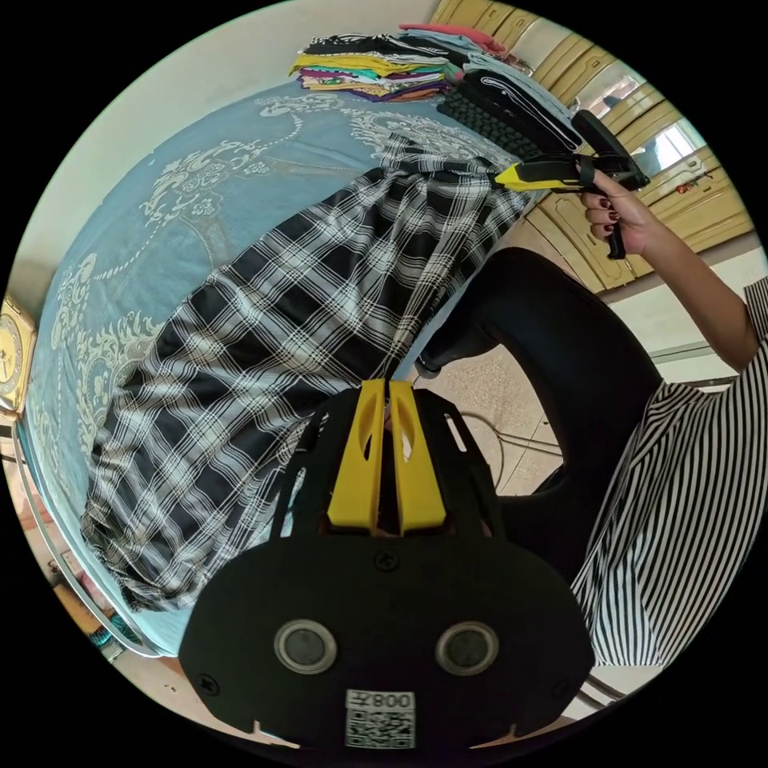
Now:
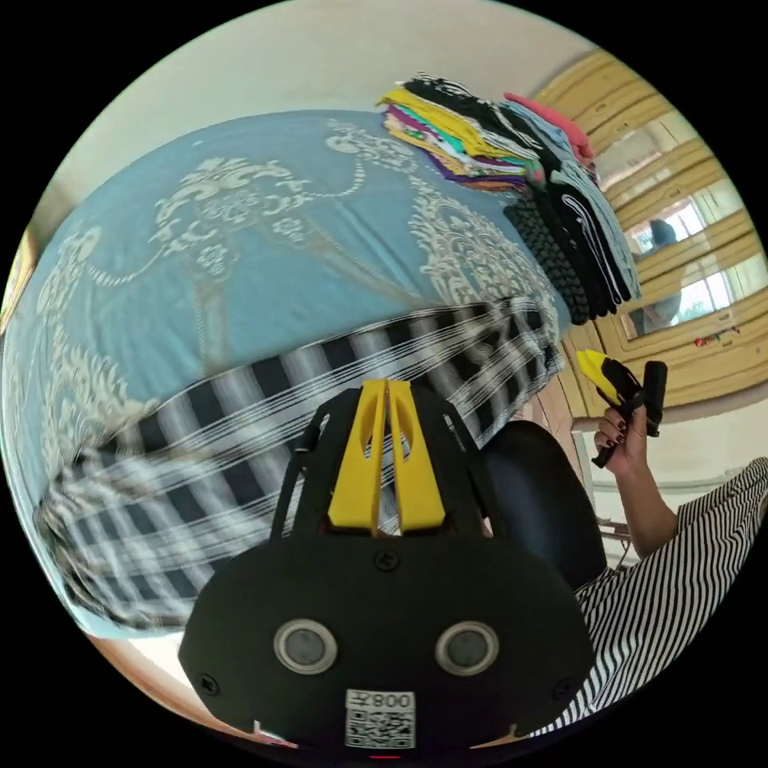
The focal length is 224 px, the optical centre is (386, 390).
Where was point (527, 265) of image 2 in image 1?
[473, 139]
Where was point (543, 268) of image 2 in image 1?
[491, 139]
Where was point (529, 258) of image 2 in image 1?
[474, 135]
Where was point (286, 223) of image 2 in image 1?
[253, 167]
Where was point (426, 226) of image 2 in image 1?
[367, 132]
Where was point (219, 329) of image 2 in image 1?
[222, 239]
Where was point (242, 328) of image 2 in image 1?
[240, 230]
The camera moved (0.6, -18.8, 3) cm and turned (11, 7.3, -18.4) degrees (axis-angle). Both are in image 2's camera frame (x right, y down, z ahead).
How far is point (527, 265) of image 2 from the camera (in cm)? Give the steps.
Same point in image 1: (473, 139)
Lens distortion: too large to triangulate
Depth by eye: about 52.1 cm
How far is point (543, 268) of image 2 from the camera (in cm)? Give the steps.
Same point in image 1: (491, 139)
Lens distortion: too large to triangulate
Depth by eye: about 54.8 cm
